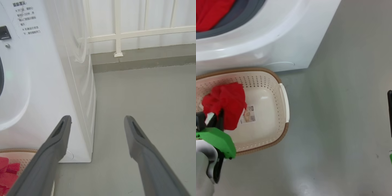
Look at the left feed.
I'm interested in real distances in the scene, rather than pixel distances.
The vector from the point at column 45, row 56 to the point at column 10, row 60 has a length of 88 mm.
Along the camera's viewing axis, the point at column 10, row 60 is 277 mm out.
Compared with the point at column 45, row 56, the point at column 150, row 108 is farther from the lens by 485 mm.
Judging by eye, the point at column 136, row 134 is 86 mm from the camera.
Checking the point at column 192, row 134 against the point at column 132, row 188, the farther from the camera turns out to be the point at column 192, row 134.
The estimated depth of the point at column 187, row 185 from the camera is 408 mm.
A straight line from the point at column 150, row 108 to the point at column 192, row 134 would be 230 mm long.
